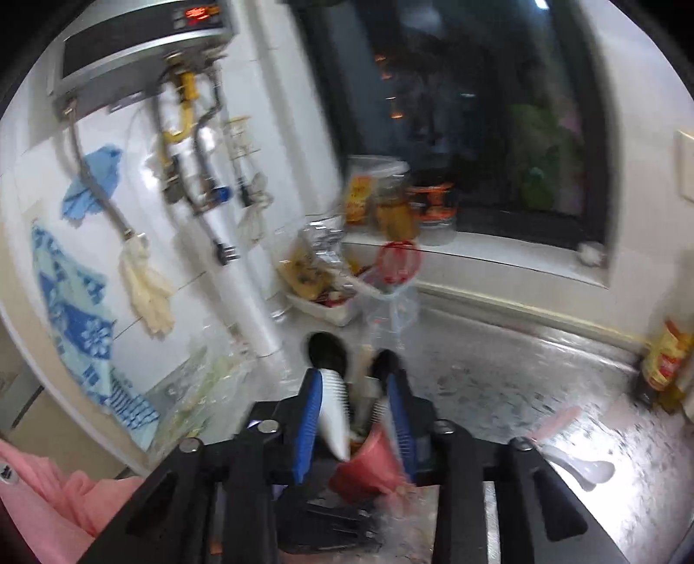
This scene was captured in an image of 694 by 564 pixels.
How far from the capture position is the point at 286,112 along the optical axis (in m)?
0.479

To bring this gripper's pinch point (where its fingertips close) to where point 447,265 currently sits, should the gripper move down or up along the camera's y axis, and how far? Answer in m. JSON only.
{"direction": "up", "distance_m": 0.105}

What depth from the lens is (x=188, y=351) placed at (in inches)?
19.26

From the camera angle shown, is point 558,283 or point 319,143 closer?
point 558,283

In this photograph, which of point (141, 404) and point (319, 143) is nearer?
point (141, 404)

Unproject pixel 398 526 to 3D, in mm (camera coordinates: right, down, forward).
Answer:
(55, 249, 218)

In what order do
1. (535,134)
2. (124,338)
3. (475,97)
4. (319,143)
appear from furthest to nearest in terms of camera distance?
(319,143) > (124,338) > (475,97) > (535,134)

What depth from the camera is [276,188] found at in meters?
0.557

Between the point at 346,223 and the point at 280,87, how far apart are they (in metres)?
0.376

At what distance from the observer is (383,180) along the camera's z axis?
17.90 inches

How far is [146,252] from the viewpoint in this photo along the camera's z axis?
35.2cm

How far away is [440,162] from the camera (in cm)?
46.6

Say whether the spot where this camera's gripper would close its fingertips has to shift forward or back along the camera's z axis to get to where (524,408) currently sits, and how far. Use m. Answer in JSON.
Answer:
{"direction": "forward", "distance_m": 0.163}

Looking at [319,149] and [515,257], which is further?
[319,149]

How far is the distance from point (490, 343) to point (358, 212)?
0.388 meters

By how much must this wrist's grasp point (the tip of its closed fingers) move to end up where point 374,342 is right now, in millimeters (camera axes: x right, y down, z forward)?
(45, 35, 357)

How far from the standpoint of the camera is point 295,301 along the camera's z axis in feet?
2.012

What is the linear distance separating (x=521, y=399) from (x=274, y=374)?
1.375ft

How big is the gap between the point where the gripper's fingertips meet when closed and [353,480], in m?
0.147

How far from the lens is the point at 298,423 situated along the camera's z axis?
77 mm

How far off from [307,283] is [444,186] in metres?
0.360

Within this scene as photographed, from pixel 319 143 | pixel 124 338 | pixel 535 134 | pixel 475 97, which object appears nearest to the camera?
pixel 535 134

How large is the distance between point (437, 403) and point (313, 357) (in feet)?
0.747

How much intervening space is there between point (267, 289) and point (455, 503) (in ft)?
1.996

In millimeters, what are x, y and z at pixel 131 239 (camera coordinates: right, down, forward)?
(-365, -108, 326)

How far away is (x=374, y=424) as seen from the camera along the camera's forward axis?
0.197 m

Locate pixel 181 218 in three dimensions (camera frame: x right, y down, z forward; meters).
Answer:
(-0.323, -0.163, 0.421)
